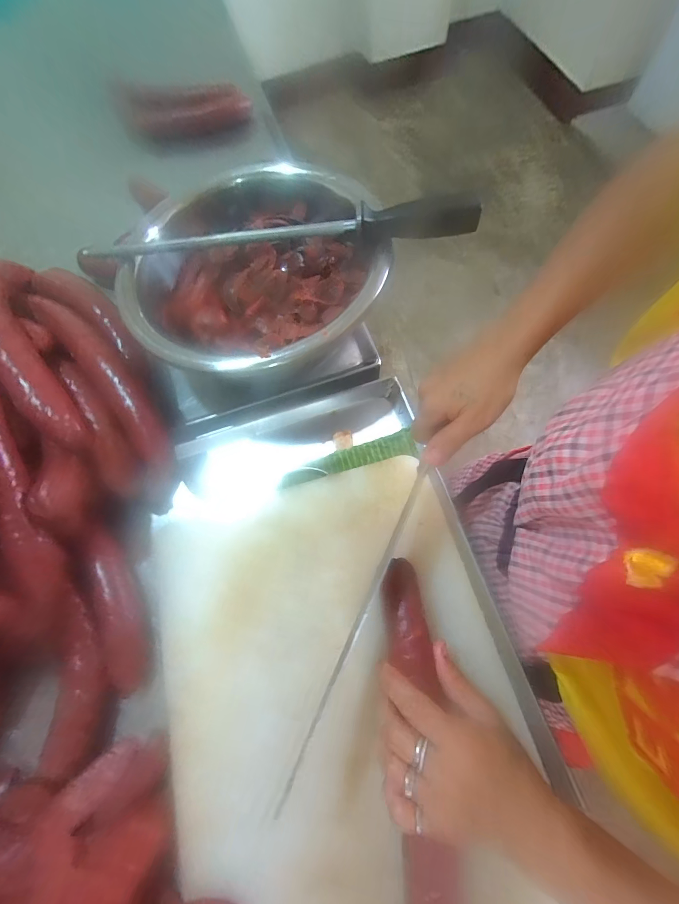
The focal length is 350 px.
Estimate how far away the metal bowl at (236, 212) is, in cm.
38.7
